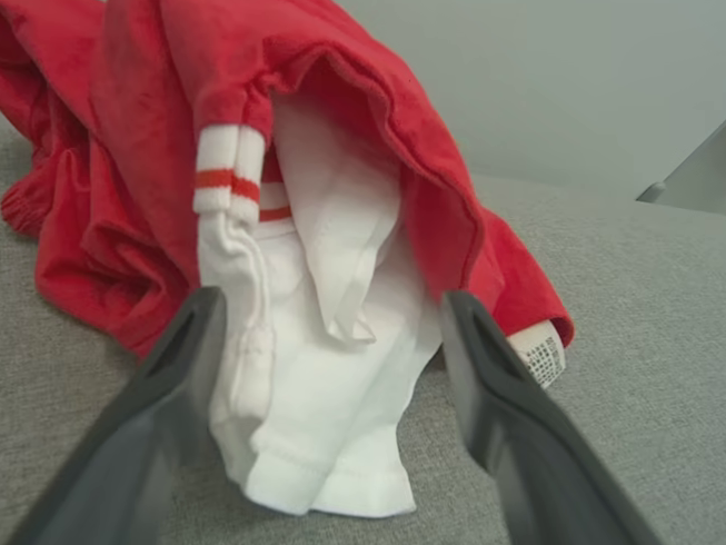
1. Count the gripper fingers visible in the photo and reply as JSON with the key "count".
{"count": 2}
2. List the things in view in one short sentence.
A crumpled red and white cloth item lies on a grey fabric surface, with two dark gripper fingers in front.
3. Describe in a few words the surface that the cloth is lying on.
A grey fabric surface
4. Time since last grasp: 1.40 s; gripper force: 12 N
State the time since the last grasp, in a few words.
1.40 s
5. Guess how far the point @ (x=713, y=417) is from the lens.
29.9 centimetres
